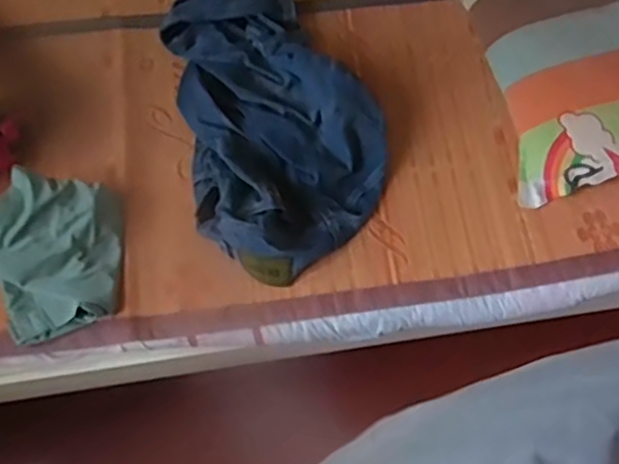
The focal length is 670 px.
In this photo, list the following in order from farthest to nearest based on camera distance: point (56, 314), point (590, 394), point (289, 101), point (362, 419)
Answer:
point (362, 419), point (289, 101), point (56, 314), point (590, 394)

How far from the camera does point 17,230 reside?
1030mm

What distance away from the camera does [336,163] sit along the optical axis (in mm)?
1082

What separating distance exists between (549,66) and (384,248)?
1.312 ft

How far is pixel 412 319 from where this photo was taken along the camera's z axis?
3.335 ft

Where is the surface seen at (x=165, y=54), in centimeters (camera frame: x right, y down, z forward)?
(-25.2, -31.0, 122.7)

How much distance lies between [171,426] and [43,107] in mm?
776

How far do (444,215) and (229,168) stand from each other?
1.155 ft

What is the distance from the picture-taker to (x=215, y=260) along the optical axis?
106.8 cm

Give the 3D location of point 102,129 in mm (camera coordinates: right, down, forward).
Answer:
(-347, -170, 1173)

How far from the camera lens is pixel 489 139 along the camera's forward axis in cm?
114.5

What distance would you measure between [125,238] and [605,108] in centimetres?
76.8

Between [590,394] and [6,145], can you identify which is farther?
[6,145]

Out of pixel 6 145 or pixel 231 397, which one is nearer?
pixel 6 145

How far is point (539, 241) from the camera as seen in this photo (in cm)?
104.0

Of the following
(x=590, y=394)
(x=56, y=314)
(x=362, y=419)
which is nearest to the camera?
(x=590, y=394)

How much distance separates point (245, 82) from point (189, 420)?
2.714 feet

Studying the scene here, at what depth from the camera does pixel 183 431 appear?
1.568 meters

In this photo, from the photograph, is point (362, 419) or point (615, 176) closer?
point (615, 176)

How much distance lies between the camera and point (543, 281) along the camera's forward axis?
100.8 cm

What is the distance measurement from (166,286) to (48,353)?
201 mm

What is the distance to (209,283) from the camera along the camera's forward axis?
3.437ft

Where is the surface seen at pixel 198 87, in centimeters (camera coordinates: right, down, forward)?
(-18.0, -23.4, 113.2)
